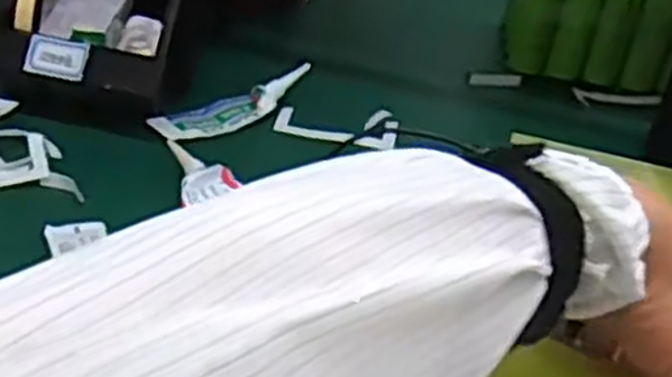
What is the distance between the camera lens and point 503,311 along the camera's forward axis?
0.317 meters

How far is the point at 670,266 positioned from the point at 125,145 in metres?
0.436

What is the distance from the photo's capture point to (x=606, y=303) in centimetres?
37.1

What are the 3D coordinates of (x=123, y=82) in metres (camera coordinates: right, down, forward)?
(-0.162, -0.080, 0.702)

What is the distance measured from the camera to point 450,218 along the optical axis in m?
0.297

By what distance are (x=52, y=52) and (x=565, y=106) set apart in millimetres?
452

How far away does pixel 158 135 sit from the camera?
71.8cm

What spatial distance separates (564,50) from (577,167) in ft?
1.816

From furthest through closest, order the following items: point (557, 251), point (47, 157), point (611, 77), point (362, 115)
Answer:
point (611, 77), point (362, 115), point (47, 157), point (557, 251)

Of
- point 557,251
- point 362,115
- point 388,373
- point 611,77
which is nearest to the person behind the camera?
point 388,373

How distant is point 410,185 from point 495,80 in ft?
2.012

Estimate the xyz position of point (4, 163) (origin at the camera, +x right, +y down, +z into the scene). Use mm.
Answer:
(-241, -18, 665)

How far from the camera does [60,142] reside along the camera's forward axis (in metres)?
0.694

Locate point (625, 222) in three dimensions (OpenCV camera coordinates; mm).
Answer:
(104, 12, 350)

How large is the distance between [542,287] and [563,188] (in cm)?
3.9

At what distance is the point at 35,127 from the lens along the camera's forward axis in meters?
0.700

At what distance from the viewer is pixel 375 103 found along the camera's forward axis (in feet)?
2.671

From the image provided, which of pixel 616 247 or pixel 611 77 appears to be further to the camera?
pixel 611 77

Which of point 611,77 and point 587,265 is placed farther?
point 611,77

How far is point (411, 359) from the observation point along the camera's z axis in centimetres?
27.7

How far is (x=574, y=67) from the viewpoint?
895 millimetres

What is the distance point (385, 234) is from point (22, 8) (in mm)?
545

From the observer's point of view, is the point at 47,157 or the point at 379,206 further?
the point at 47,157
